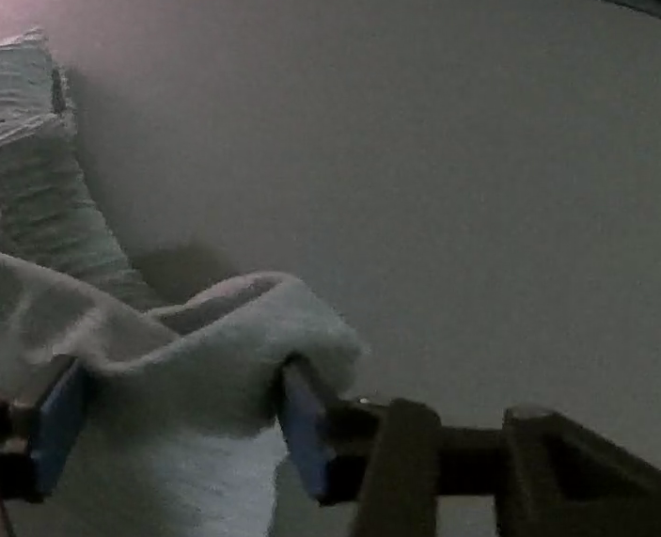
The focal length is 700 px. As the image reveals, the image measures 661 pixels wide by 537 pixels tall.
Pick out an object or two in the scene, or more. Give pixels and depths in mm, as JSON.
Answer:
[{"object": "table", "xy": [548, 250], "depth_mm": 231}]

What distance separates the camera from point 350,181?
25.9 cm

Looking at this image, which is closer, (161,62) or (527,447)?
(527,447)

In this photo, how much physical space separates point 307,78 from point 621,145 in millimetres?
130

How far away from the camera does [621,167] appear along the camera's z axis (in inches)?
9.45

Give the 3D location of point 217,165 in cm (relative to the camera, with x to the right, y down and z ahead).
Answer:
(-4.4, -4.1, 27.4)

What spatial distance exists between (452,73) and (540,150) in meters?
0.050

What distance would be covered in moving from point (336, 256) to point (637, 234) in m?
0.106

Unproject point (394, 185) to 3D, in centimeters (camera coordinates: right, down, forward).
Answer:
(2.3, -2.9, 25.5)

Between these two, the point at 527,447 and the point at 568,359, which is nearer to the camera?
the point at 527,447

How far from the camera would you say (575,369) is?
0.211m

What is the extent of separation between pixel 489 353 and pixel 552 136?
87 millimetres

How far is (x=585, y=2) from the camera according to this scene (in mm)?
279

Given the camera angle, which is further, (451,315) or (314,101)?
(314,101)

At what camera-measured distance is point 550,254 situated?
23.1 cm

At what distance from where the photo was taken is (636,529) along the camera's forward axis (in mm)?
68

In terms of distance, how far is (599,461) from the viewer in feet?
0.279

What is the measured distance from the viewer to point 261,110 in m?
0.283
